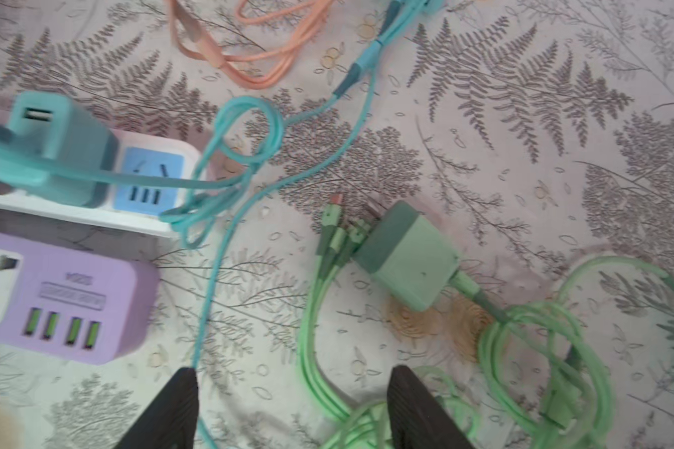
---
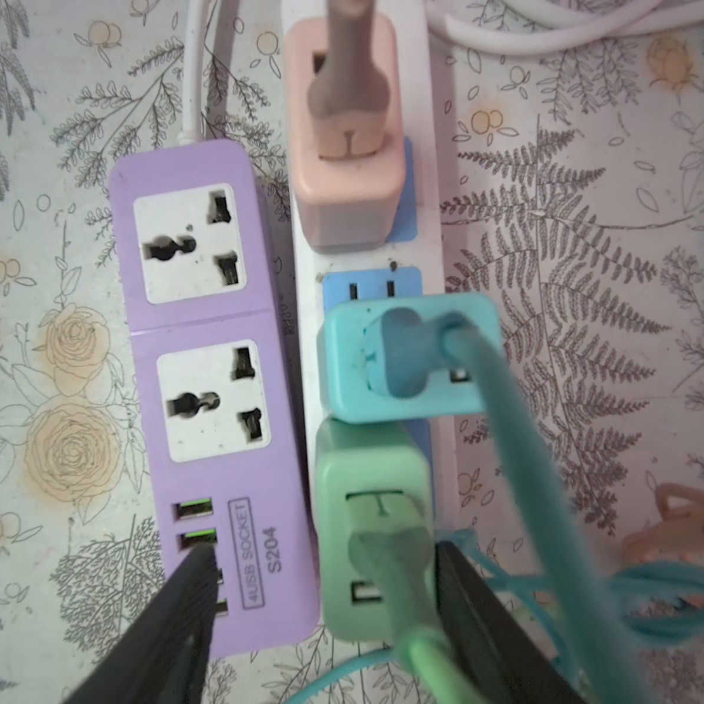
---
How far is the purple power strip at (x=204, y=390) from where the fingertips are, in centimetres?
6.4

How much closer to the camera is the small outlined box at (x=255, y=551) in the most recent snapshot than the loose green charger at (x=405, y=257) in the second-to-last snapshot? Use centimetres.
5.4

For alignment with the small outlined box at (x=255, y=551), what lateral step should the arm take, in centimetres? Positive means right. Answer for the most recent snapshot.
-2.1

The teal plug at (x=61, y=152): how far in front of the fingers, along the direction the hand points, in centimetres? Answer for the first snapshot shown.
8.0

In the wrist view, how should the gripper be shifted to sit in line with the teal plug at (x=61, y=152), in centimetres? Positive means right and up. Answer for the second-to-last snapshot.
[-10.0, +3.7]

